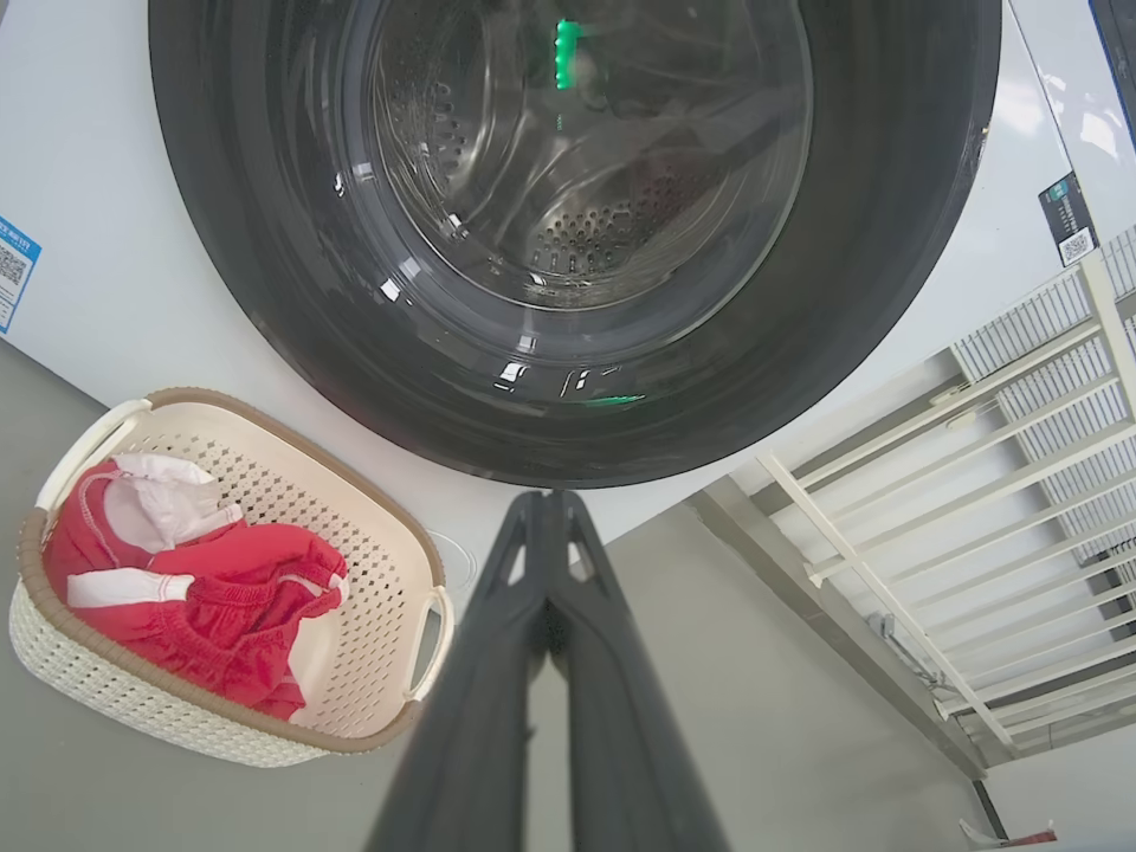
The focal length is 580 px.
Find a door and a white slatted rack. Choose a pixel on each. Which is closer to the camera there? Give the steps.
Door: pixel (260, 284), depth ≈ 40.3 cm
White slatted rack: pixel (1031, 475), depth ≈ 137.5 cm
Comparison: 40.3 < 137.5
Closer: door
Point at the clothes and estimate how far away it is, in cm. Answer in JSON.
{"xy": [202, 592], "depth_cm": 40.3}
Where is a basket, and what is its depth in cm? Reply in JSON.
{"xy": [142, 705], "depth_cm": 37.0}
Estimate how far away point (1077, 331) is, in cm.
119.1
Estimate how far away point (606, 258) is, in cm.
44.4
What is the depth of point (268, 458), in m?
0.48
